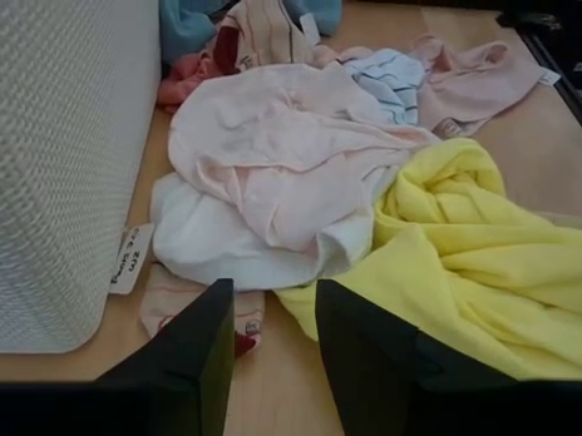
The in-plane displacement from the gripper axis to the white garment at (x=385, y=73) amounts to 136 mm right and 65 mm up.
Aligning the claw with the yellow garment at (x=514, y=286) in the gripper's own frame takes 114 mm right and 31 mm down.
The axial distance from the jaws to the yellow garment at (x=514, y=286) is 67 mm.
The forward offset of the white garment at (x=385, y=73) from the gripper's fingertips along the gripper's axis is 345 mm.
